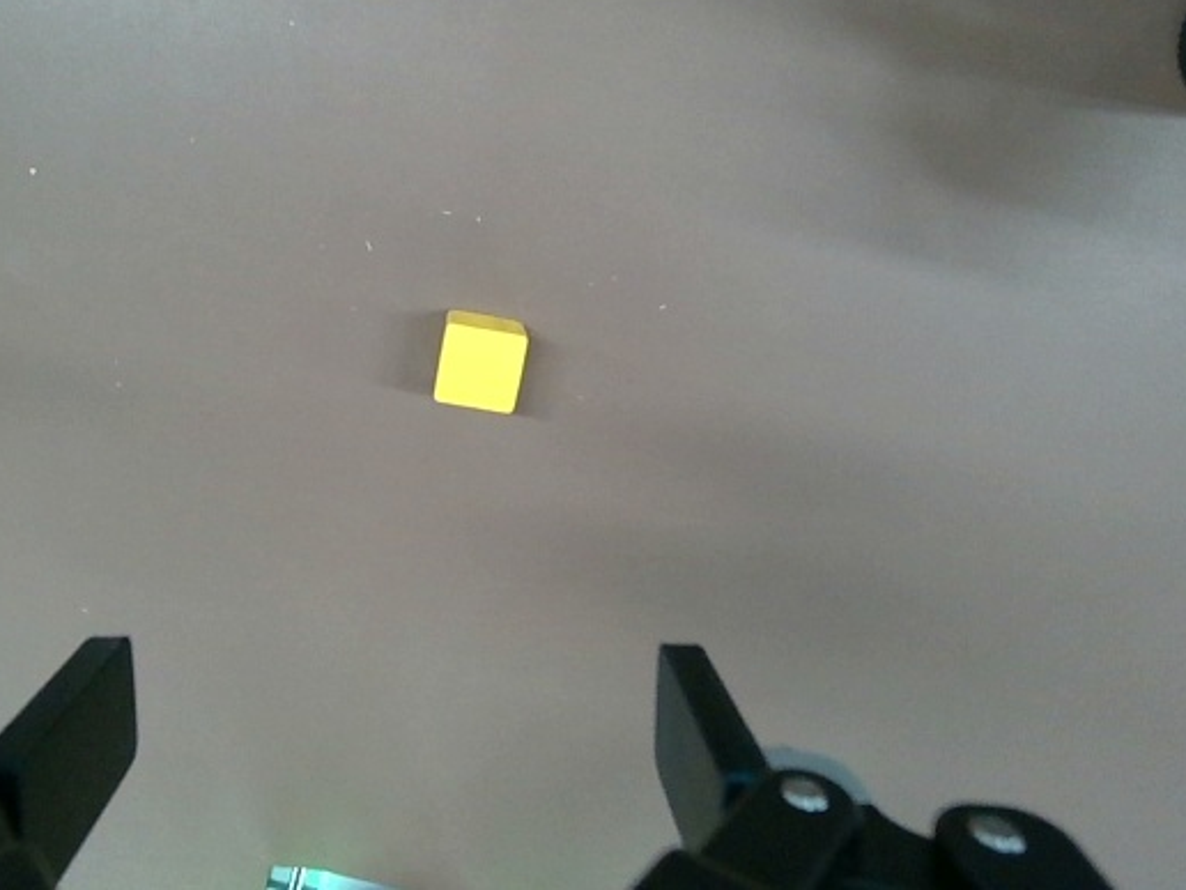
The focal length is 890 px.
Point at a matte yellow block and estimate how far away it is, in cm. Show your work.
Pixel: (481, 366)
Opposite edges: (473, 408), (490, 315)
Span in pixels = √((490 - 473)² + (408 - 315)²) = 95 px
Real span ≈ 5.9 cm
Distance = focal length × real span / span in pixels = 890 × 5.9 / 95 = 55.3 cm
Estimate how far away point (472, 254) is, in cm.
57.5
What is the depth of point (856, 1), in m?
0.537
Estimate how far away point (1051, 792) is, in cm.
64.8
